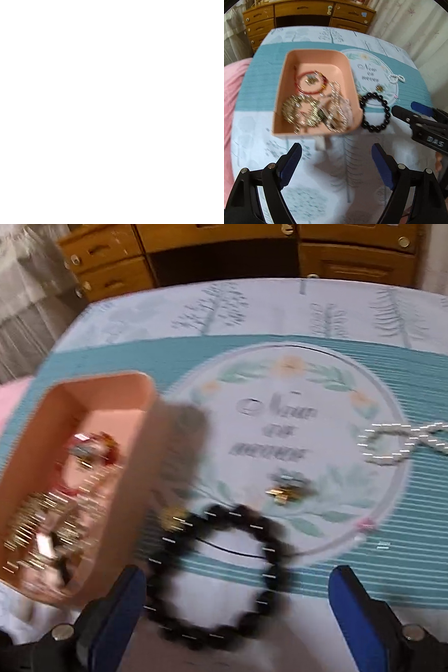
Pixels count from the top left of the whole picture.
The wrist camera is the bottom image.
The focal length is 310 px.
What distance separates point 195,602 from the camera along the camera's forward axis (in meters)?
0.167

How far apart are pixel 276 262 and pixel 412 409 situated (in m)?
0.797

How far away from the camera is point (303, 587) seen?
160 millimetres

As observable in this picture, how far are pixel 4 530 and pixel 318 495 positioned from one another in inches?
9.66

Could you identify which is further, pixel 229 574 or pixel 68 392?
pixel 68 392

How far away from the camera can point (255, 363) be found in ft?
0.890

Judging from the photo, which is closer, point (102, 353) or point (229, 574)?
point (229, 574)

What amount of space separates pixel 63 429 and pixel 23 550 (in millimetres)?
117

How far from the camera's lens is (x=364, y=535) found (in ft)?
0.551

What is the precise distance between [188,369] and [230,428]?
3.40 inches

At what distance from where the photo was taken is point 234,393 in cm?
25.5

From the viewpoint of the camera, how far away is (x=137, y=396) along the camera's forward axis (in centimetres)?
25.1

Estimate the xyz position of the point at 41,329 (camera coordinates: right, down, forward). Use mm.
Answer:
(-784, -531, 1108)

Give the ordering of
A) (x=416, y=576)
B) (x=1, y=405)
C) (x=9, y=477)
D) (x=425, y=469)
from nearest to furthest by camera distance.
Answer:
(x=416, y=576)
(x=425, y=469)
(x=9, y=477)
(x=1, y=405)

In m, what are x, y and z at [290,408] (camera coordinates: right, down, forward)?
(0.050, -0.030, 0.233)

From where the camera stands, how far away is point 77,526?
211mm

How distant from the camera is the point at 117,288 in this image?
39.87 inches
